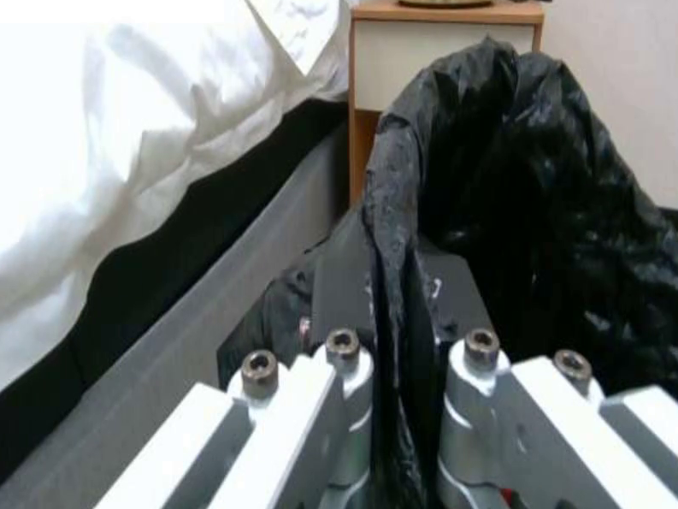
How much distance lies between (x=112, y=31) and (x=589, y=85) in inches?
43.85

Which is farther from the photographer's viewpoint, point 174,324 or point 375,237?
point 174,324

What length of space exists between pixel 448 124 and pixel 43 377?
426 mm

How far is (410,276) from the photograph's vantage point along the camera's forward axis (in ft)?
0.372

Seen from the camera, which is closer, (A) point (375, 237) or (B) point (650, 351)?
(A) point (375, 237)

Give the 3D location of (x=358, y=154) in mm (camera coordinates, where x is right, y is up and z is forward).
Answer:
(49, 187, 1031)

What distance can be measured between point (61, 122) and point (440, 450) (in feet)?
1.209

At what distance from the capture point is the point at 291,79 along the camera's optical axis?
2.332 ft

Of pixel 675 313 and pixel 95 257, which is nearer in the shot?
pixel 675 313

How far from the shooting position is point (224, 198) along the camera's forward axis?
65.9cm

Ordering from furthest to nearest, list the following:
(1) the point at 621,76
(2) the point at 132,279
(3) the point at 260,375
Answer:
(1) the point at 621,76
(2) the point at 132,279
(3) the point at 260,375

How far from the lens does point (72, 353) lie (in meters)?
0.435

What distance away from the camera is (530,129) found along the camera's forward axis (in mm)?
212

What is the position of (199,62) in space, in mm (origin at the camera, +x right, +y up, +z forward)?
(-164, 169, 489)

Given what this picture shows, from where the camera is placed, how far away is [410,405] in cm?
10.6

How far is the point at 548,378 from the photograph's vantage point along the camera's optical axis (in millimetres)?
76

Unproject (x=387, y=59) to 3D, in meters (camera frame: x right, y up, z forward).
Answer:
(0.106, 0.319, 0.899)

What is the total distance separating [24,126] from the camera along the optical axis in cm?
31.8

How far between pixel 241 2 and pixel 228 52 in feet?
0.254

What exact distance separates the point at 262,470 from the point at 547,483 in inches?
1.89

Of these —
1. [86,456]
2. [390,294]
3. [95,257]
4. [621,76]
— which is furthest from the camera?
[621,76]

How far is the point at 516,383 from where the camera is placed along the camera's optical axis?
0.076 meters

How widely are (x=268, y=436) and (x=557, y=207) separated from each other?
0.216m
